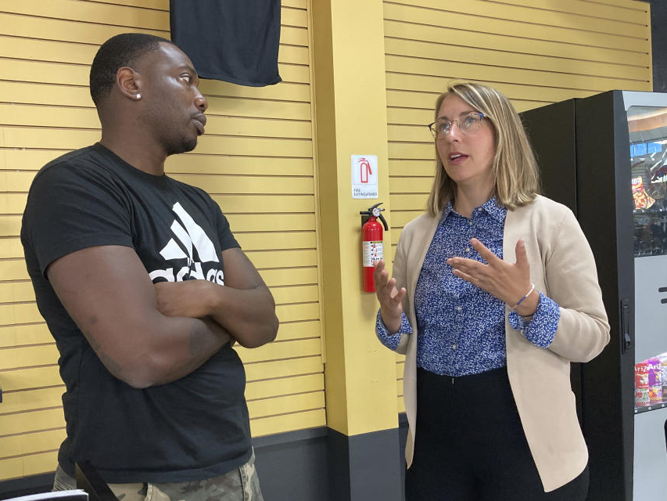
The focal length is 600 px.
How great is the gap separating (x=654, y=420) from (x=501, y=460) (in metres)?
2.02

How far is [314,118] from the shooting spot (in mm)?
3865

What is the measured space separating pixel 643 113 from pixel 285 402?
279 cm

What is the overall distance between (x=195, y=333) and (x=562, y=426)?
1.14m

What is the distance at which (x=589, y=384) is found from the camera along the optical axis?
3.42 m

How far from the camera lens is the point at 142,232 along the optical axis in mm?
1559

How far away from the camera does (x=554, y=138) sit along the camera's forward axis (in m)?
3.65

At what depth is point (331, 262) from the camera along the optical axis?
3.77 m

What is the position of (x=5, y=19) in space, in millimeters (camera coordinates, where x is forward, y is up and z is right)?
(3018, 1177, -1674)

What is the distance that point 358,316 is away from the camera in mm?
3770

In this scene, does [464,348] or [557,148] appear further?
[557,148]

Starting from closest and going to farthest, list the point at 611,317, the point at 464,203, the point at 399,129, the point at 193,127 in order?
1. the point at 193,127
2. the point at 464,203
3. the point at 611,317
4. the point at 399,129

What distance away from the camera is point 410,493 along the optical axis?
2130mm

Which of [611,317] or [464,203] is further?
[611,317]

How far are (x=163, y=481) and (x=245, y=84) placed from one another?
2.46 m

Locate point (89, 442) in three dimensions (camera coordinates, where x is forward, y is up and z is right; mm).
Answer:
(1472, -476, -605)

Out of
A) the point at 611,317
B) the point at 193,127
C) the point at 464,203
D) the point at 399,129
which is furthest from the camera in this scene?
the point at 399,129

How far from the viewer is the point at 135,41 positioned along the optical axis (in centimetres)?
177

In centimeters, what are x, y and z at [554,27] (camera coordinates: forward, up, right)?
(480, 177, 175)

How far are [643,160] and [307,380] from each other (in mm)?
2447

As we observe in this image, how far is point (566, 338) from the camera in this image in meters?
1.81

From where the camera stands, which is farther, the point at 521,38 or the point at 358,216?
the point at 521,38

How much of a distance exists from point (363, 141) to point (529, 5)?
6.55 feet
